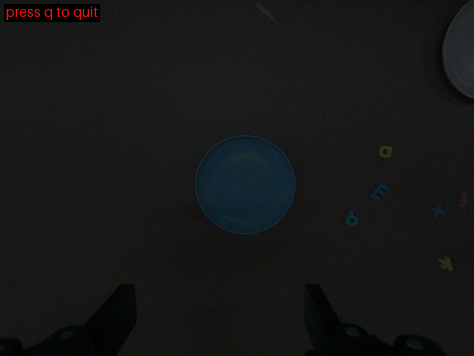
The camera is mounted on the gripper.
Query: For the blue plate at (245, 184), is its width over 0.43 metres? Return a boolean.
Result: False
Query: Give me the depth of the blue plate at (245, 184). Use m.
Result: The blue plate at (245, 184) has a depth from the camera of 0.582 metres.
